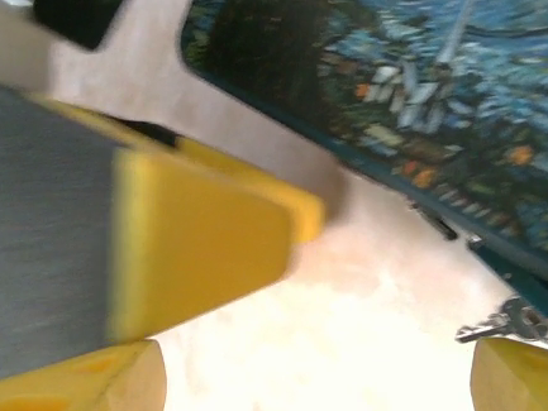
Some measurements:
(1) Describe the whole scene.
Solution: A dark item printed with a painting-like scene in blues, greens and oranges lies on a pale surface at the upper right, with a small metal object near the right edge. A blurry yellow and dark grey object fills much of the left side. Yellow gripper fingers show at the bottom corners.
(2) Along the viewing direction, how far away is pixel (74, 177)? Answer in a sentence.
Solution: The distance from the camera to pixel (74, 177) is 8.8cm.
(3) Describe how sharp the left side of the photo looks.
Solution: Blurry and out of focus
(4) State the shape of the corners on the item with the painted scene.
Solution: Rounded
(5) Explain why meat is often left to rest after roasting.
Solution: Resting lets the juices settle so that less is lost when the meat is cut.
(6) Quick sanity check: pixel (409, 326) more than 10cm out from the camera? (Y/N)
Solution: Y
